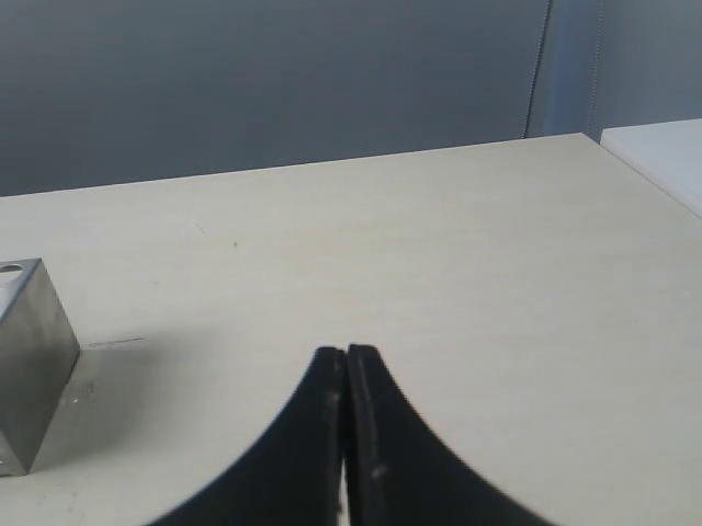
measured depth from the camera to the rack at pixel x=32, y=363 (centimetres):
34.7
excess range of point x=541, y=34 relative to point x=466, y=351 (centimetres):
49.9
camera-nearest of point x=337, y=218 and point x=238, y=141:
point x=337, y=218
